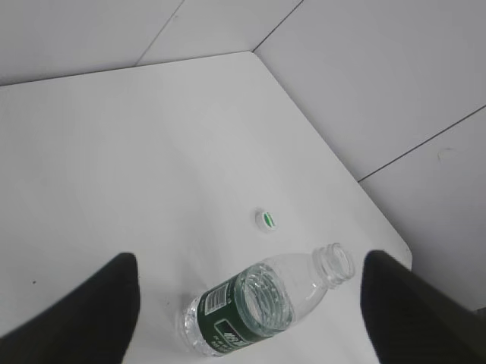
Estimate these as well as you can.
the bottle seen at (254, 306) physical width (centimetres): 6
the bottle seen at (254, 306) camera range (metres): 0.31
